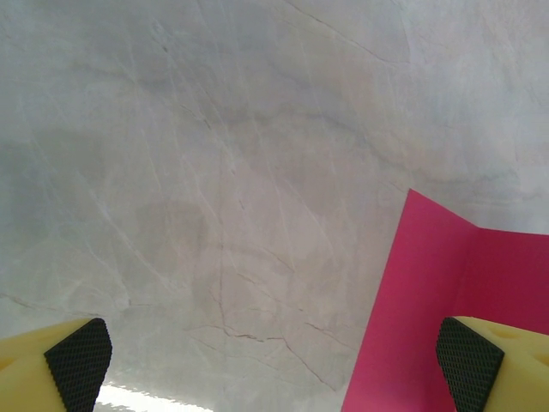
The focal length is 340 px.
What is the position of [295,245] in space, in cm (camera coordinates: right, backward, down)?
(1.3, -17.4, 2.0)

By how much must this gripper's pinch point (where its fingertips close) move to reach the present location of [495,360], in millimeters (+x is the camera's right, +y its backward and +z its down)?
(47, 23, -3)

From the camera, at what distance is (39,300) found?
118mm

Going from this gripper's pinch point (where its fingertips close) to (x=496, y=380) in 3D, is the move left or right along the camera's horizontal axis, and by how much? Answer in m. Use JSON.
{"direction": "right", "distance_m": 0.047}

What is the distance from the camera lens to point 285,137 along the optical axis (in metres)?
0.16

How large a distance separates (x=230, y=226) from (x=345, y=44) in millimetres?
113

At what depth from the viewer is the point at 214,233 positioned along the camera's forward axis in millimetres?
150

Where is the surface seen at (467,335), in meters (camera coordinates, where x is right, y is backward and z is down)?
(0.047, -0.080, 0.031)

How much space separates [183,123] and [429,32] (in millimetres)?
171

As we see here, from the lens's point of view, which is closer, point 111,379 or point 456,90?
point 111,379

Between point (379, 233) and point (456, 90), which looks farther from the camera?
point (456, 90)

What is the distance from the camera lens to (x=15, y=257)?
0.11 metres

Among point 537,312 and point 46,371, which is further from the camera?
point 537,312

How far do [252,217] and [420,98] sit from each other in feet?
0.45

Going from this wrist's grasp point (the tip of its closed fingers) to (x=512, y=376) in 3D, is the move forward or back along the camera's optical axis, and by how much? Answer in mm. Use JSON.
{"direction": "back", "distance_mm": 27}

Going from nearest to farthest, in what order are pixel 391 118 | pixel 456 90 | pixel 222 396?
pixel 222 396 < pixel 391 118 < pixel 456 90

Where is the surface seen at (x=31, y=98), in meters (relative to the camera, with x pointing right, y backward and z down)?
(-0.079, -0.110, -0.036)

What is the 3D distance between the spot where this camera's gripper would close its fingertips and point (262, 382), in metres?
0.10

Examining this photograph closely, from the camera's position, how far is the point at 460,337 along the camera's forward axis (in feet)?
0.27

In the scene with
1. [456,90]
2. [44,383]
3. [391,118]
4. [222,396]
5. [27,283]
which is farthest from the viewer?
[456,90]

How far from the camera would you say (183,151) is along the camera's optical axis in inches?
5.46

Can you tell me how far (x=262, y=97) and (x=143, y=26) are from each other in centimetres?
5.5

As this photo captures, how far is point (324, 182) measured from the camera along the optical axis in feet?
0.59

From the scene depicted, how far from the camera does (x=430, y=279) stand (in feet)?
0.79

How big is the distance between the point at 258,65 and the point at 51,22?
79mm

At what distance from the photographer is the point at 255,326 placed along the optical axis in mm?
167

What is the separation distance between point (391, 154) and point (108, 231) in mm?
161
